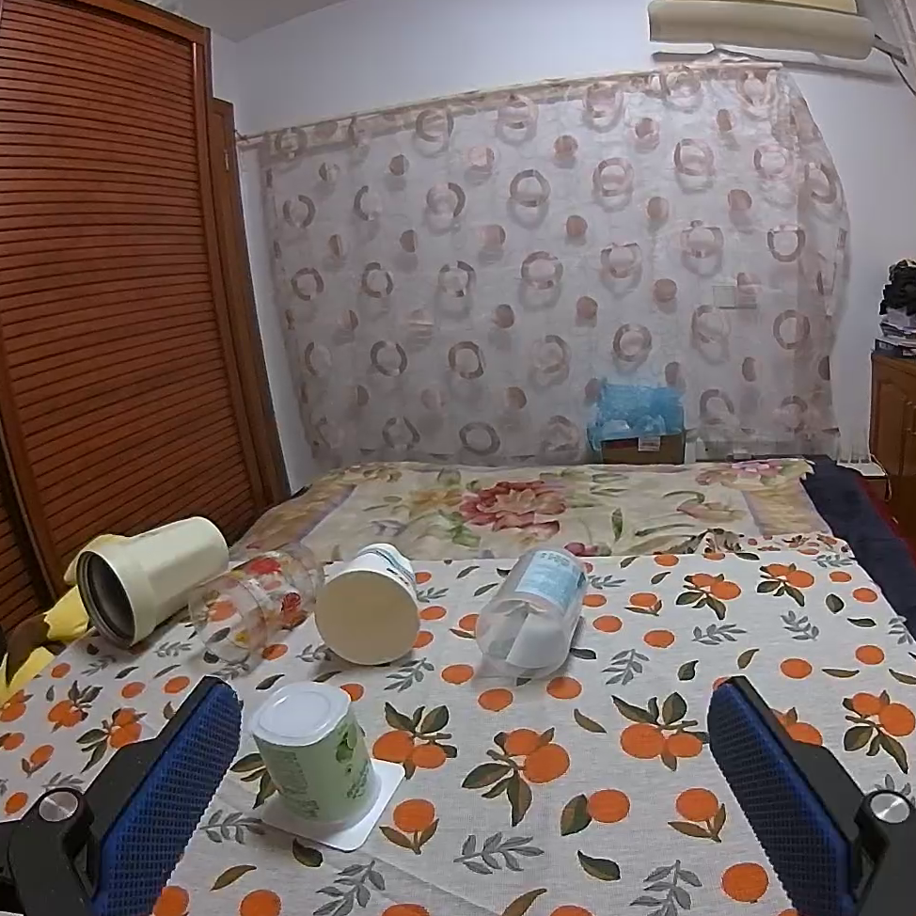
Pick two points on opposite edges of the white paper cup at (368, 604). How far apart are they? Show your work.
Real size ~ 6.8 cm
Opposite edges: (317, 604), (418, 604)
Size in the image = 418 - 317 = 101 px
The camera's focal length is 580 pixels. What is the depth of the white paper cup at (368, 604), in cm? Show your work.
Distance from the camera = focal length * real size / size in the image = 580 * 6.8 / 101 = 39.0 cm
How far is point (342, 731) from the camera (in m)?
0.247
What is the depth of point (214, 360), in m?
1.327
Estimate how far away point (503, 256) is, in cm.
204.1
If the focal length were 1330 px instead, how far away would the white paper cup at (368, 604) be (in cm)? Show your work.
Distance from the camera = focal length * real size / size in the image = 1330 * 6.8 / 101 = 89.5 cm
